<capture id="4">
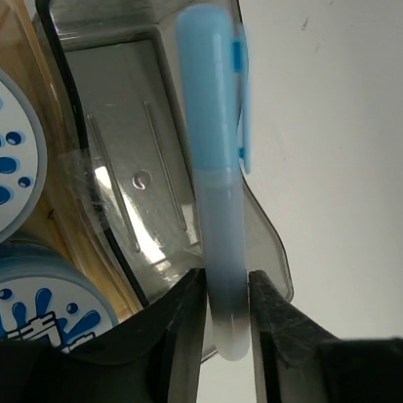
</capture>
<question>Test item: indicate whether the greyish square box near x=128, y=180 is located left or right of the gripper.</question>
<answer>Left.</answer>
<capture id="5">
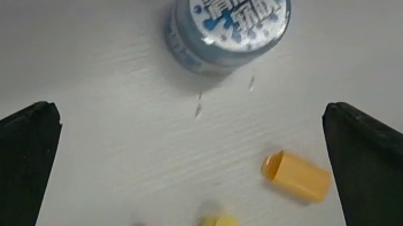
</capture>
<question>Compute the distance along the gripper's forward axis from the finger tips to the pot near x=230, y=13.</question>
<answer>9.5 centimetres.</answer>
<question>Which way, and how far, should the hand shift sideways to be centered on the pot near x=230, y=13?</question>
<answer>Right by 1.9 centimetres.</answer>
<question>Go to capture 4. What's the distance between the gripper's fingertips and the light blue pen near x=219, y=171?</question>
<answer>5.1 centimetres.</answer>
